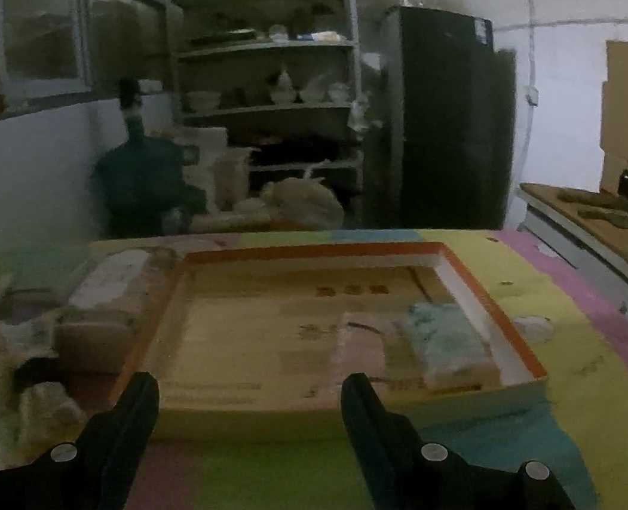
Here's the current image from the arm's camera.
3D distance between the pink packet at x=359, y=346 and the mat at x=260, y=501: 13.4cm
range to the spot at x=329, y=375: 26.9cm
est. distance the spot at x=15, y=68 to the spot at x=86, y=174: 40.2cm
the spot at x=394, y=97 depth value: 186.6cm
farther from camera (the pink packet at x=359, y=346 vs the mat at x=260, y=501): The pink packet
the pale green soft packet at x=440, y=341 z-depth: 25.9cm
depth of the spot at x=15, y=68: 65.3cm
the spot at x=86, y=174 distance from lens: 91.7cm
